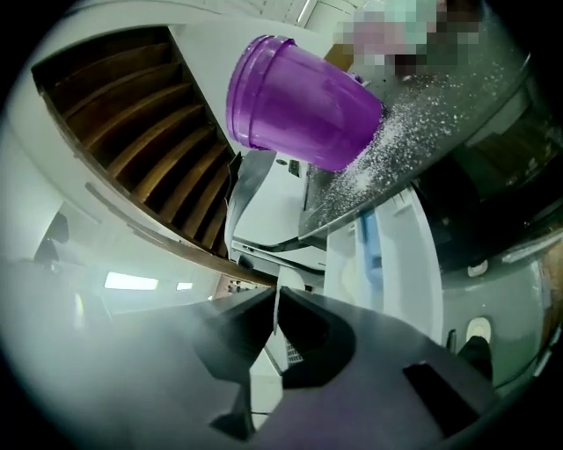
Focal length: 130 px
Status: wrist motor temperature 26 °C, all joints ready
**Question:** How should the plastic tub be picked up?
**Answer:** Gently, without squeezing it hard

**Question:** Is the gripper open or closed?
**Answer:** Closed, or nearly so

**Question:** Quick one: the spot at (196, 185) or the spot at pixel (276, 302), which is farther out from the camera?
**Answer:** the spot at (196, 185)

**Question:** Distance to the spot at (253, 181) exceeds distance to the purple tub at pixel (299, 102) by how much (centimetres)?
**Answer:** 37 cm

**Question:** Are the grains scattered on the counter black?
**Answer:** No, they're white

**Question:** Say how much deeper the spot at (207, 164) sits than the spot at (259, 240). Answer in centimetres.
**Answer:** 78 cm

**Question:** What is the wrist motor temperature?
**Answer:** 26 °C

